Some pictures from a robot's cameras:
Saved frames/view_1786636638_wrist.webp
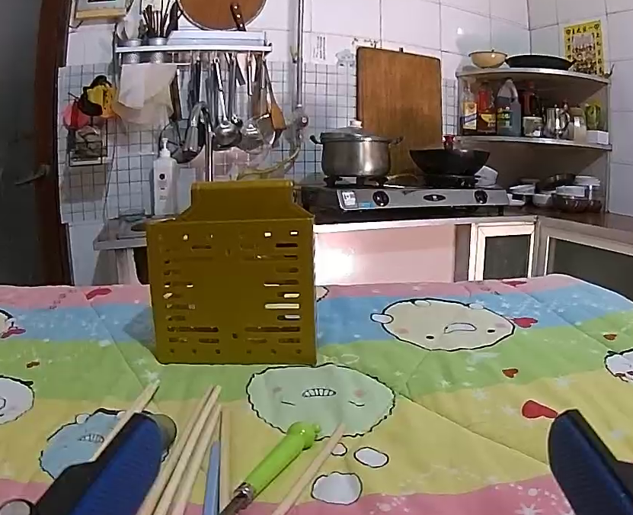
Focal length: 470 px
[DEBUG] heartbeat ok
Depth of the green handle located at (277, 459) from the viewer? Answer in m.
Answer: 0.261 m.
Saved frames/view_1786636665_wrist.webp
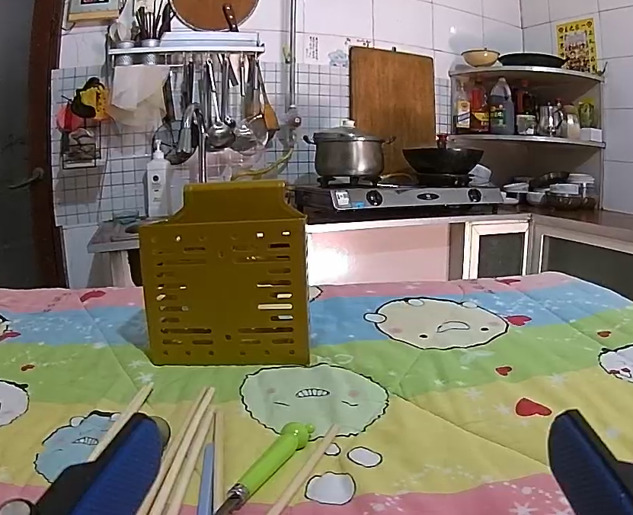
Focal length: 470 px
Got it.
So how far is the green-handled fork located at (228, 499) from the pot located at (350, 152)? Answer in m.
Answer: 1.406 m.
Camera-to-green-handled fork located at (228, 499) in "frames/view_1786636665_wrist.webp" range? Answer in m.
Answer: 0.227 m.
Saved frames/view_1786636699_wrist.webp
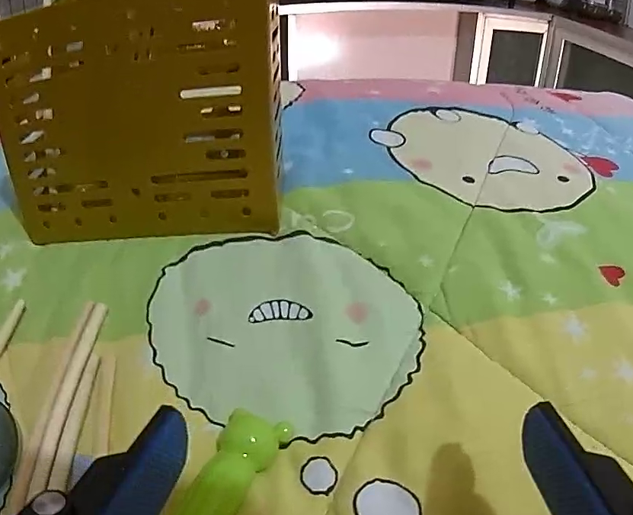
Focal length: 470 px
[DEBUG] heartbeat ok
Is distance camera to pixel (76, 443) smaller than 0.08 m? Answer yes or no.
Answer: No.
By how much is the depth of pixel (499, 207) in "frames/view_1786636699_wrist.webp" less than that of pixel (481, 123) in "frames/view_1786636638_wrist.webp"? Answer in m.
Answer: 1.806 m.
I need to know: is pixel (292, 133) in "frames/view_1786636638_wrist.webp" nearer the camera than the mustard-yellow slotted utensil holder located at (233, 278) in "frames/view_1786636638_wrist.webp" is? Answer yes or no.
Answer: No.
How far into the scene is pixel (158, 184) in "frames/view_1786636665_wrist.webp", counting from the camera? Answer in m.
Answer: 1.632 m.
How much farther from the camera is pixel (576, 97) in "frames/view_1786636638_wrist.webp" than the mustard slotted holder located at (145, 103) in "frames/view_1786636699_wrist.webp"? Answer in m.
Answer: 1.699 m.
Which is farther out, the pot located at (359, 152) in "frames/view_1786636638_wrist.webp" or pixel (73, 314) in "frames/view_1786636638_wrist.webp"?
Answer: The pot located at (359, 152) in "frames/view_1786636638_wrist.webp".
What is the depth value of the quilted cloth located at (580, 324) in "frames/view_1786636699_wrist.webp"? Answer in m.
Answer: 0.174 m.
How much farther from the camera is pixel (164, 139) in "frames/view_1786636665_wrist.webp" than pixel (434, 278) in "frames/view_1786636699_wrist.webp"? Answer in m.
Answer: 1.435 m.
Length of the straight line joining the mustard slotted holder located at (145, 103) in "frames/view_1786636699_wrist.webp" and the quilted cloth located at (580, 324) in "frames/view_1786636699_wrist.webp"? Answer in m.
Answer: 0.216 m.
